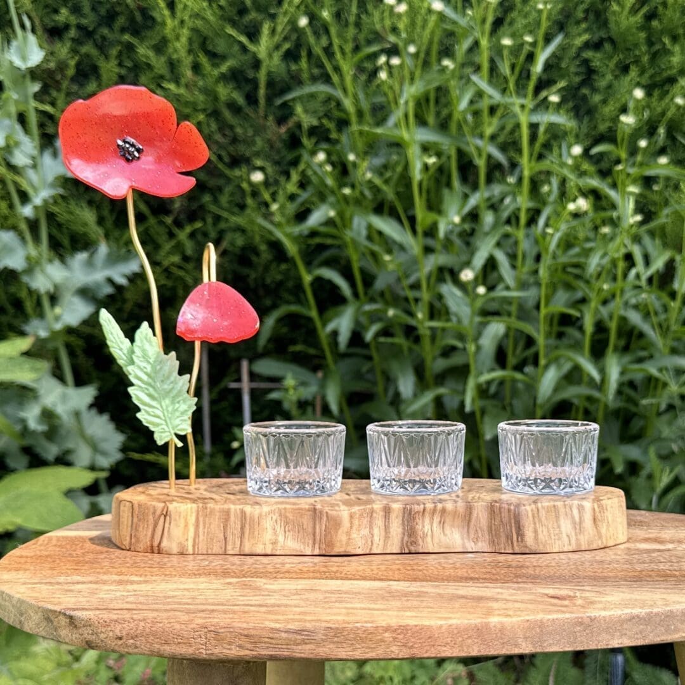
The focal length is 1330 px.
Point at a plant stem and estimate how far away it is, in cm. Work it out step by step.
Location: (523, 200)
Endpoints: (507, 406), (545, 9)
Size in the image = √((545 − 507)² + (406 − 9)²) = 399 px
Real size ≈ 33.6 cm
Distance from the camera = focal length × real size ÷ size in the image = 1330 × 33.6 ÷ 399 = 112.0 cm
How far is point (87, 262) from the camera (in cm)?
121.3
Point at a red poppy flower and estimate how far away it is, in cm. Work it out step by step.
Location: (129, 143)
Endpoints: (59, 124), (203, 162)
Size in the image = √((203 − 59)² + (162 − 124)²) = 149 px
Real size ≈ 9.1 cm
Distance from the camera = focal length × real size ÷ size in the image = 1330 × 9.1 ÷ 149 = 81.2 cm
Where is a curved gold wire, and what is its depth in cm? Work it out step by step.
Location: (155, 316)
Endpoints: (132, 191), (176, 487)
Size in the image = √((176 − 132)² + (487 − 191)²) = 299 px
Real size ≈ 18.5 cm
Distance from the camera = focal length × real size ÷ size in the image = 1330 × 18.5 ÷ 299 = 82.3 cm
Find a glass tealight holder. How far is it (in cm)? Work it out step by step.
Location: (294, 458)
Endpoints: (245, 460), (342, 456)
Size in the image = √((342 − 245)² + (460 − 456)²) = 97 px
Real size ≈ 5.8 cm
Distance from the camera = focal length × real size ÷ size in the image = 1330 × 5.8 ÷ 97 = 79.5 cm
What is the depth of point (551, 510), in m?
0.761
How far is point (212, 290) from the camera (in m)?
0.815
